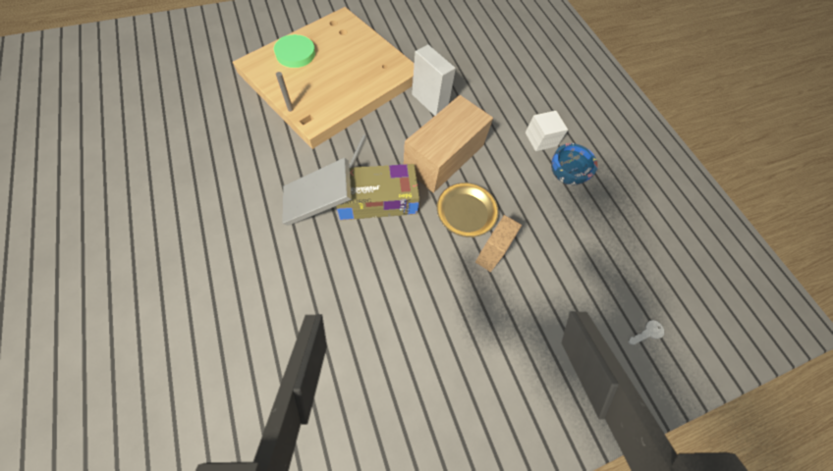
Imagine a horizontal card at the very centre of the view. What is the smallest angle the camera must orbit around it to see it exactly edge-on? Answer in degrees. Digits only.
65
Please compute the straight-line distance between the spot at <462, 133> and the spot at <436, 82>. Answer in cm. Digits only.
8.1
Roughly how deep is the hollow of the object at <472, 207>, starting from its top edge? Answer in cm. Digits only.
0.9
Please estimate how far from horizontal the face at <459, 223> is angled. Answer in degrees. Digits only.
0
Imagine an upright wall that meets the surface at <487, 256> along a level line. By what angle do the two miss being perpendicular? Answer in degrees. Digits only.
90
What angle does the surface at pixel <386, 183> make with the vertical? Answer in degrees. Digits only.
90
